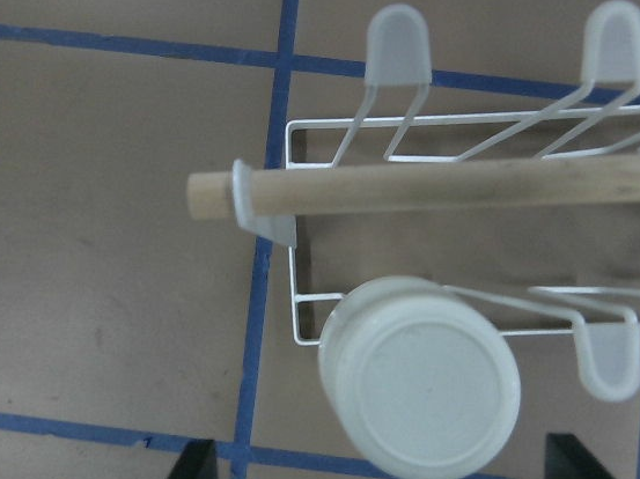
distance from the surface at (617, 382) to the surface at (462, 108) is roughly 0.200 m
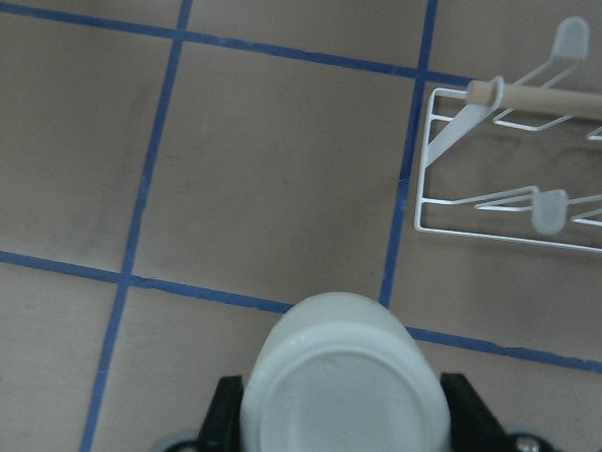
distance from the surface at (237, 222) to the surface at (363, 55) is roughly 0.201 m
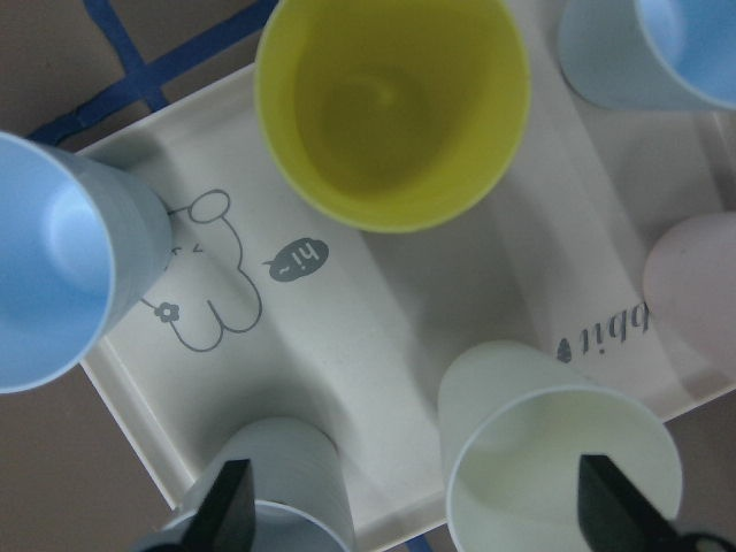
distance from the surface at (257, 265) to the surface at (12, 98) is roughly 0.120 m
